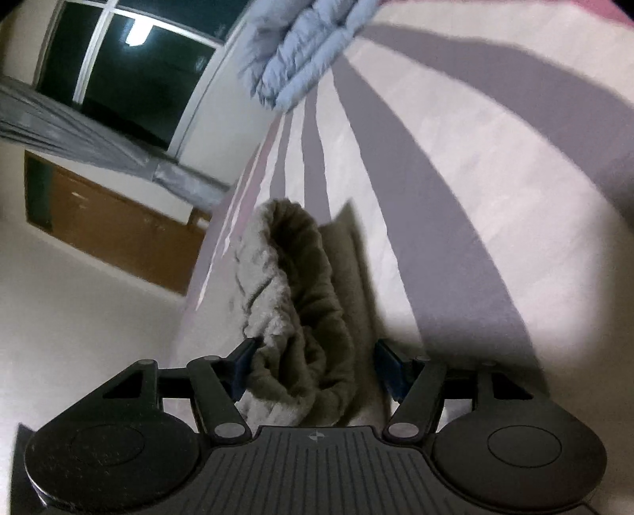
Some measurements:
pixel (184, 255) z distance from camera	2217 mm
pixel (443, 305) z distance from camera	129 mm
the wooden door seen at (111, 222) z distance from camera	1919 mm
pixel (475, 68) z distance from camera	156 mm
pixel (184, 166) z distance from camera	1737 mm
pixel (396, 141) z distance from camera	216 mm
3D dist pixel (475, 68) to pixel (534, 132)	95 mm
